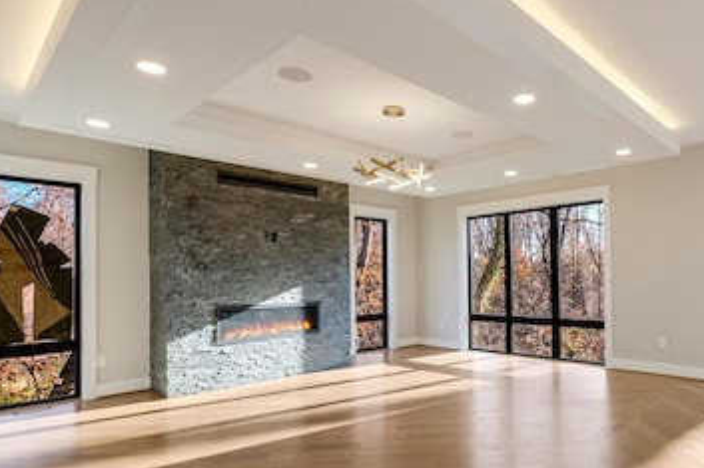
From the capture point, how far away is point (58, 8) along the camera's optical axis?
10.9ft

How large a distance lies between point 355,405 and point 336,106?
9.56ft

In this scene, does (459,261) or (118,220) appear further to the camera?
(459,261)

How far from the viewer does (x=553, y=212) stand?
6.70m

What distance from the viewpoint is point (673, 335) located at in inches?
195

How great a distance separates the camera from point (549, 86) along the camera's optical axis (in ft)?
10.1

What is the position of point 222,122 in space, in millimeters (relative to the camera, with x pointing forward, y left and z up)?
(4975, 1129, 1043)

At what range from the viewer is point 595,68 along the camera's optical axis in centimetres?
326

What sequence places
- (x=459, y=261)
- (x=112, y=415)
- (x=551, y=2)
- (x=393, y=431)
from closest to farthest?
(x=551, y=2)
(x=393, y=431)
(x=112, y=415)
(x=459, y=261)

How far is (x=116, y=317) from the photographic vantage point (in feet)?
19.3

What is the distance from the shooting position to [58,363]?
5.66 metres

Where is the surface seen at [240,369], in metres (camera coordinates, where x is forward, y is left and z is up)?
(6.04, 1.23, -1.66)

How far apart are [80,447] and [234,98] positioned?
10.1 feet

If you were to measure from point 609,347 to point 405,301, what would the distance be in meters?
3.71

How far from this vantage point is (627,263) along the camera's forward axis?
5.53 m

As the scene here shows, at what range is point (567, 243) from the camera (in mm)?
6479

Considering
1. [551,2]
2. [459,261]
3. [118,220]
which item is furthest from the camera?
[459,261]

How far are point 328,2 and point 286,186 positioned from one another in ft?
13.9

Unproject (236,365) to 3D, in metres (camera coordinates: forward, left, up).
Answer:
(6.02, 1.27, -1.60)

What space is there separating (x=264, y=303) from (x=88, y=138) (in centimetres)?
252

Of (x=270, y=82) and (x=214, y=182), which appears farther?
(x=214, y=182)

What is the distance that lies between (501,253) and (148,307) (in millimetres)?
4930

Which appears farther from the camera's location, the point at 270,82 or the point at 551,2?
the point at 270,82
